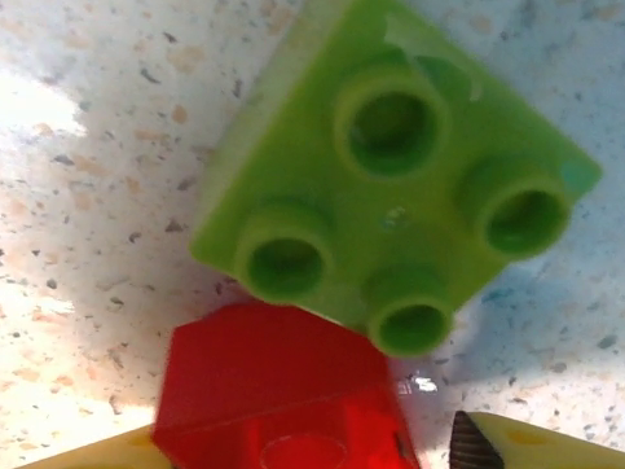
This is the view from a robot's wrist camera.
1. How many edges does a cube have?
Twelve edges
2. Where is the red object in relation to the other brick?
The red object is right next to the green brick, just below it in the picture.
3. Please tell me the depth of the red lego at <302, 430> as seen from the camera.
About 67 millimetres.
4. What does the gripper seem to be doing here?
It seems to be reaching for toy building bricks, perhaps to pick one up.
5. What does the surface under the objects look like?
It is a pale, shiny surface with brown and grey speckles.
